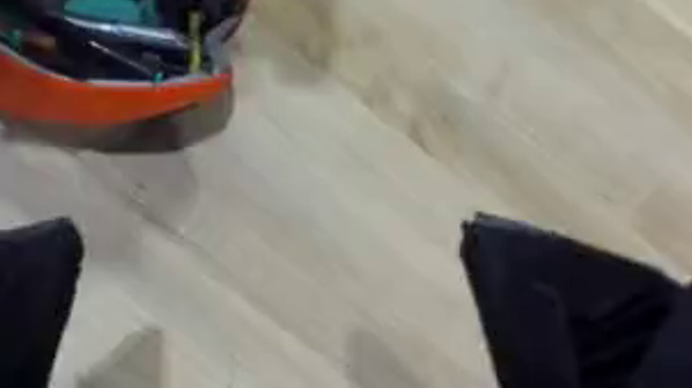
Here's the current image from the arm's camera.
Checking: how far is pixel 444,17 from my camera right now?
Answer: 535 mm
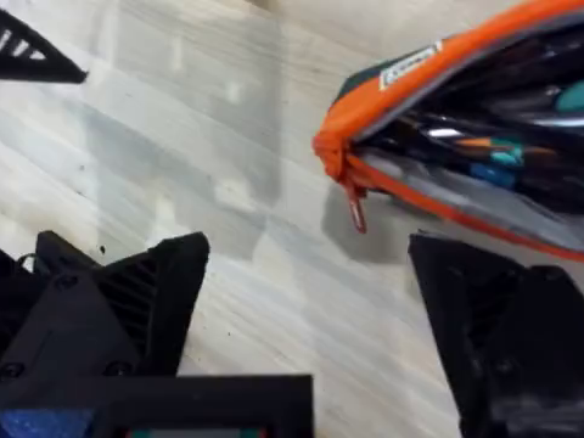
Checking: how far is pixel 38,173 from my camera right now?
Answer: 475 mm
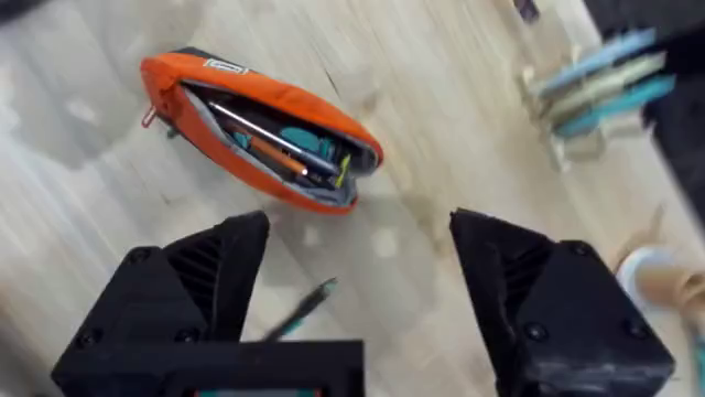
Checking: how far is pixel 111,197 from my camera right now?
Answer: 402 mm
